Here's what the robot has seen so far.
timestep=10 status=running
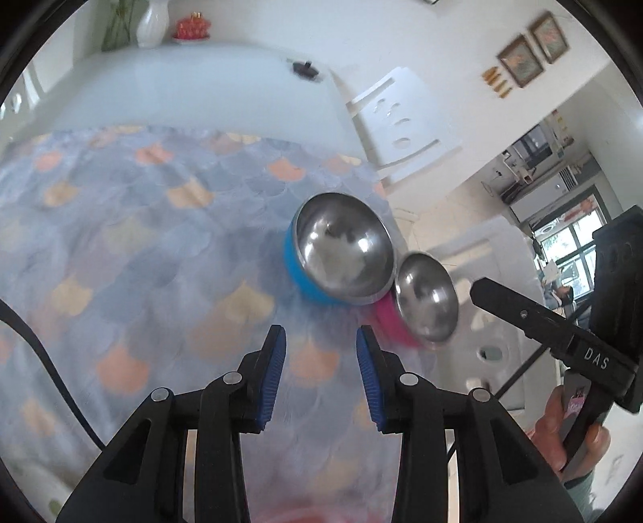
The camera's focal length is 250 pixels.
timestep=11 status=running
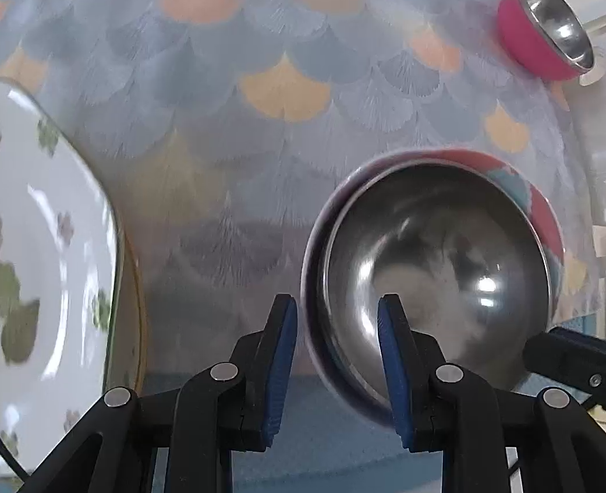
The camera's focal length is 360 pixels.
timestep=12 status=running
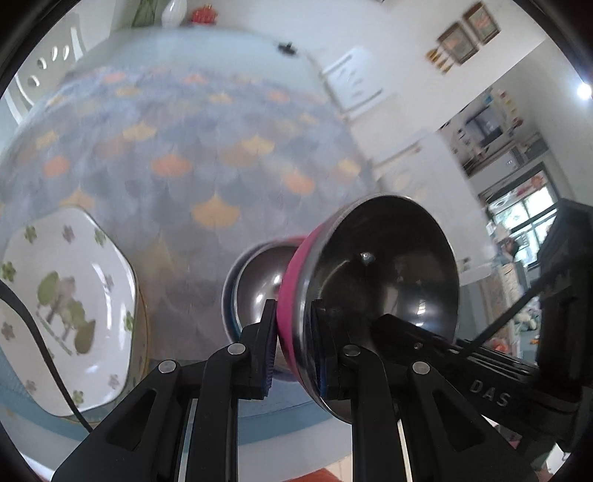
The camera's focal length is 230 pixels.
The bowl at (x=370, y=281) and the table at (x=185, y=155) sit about 0.282 m from each other.
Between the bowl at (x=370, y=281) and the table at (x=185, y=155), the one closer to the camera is the bowl.
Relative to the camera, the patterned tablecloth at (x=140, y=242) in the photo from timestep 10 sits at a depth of 0.205 m.
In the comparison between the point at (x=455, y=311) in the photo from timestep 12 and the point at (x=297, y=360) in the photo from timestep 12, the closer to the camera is the point at (x=297, y=360) in the photo from timestep 12.
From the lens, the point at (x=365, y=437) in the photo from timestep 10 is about 0.229 m away.
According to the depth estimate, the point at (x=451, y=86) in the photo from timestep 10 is 0.684 m from the camera.
